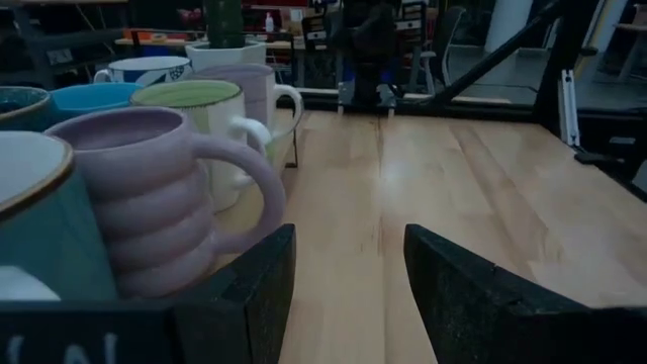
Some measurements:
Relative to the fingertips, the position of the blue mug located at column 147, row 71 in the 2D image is higher.
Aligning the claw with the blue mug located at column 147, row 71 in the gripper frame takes 19.0 centimetres left and 5.2 centimetres up.
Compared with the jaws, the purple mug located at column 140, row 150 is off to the left.
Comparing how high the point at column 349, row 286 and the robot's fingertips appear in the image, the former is lower.
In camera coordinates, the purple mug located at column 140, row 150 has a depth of 16.3 centimetres.
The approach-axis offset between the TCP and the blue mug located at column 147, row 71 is 24.8 centimetres.
